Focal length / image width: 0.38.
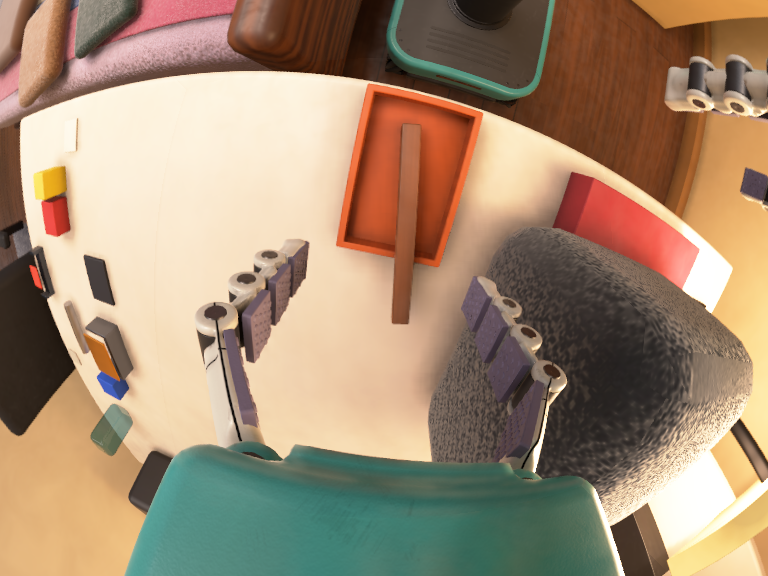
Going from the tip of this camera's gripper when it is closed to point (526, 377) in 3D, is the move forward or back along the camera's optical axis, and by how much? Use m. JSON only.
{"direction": "back", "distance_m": 0.050}

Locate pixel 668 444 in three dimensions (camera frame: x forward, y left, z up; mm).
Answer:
(98, -172, -95)

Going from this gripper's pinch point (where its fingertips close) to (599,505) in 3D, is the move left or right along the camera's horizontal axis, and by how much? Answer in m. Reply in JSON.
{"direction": "right", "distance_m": 0.039}

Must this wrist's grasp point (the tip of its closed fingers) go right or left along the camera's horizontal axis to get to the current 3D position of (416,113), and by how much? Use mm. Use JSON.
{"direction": "right", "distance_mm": 32}

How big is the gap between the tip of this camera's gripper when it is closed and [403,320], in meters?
0.187

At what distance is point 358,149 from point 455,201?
0.374 feet

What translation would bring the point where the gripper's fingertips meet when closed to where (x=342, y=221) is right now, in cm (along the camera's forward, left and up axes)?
(15.8, 4.7, 7.0)

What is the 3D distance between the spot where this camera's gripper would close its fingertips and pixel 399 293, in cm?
17.2

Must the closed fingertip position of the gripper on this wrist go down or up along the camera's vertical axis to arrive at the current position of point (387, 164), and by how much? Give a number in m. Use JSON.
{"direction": "up", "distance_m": 0.132}

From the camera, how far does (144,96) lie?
0.243 m

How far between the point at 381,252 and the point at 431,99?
0.568ft

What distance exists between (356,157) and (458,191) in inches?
4.37

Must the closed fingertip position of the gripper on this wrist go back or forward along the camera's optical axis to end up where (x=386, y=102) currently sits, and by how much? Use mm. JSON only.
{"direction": "forward", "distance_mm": 115}

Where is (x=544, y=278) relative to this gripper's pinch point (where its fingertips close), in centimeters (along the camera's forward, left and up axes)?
(6.2, -12.7, 0.6)

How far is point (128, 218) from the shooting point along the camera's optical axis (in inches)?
12.92

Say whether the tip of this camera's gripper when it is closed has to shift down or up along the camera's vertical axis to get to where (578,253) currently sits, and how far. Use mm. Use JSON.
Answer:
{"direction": "up", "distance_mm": 28}

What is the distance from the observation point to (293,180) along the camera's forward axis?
0.314 m

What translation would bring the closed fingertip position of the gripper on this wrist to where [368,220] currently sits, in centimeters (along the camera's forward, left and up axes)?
(17.9, 2.0, 7.6)

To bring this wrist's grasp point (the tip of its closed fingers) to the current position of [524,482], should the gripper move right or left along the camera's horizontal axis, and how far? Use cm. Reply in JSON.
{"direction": "right", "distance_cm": 2.4}

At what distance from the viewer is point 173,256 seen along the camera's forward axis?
0.360m
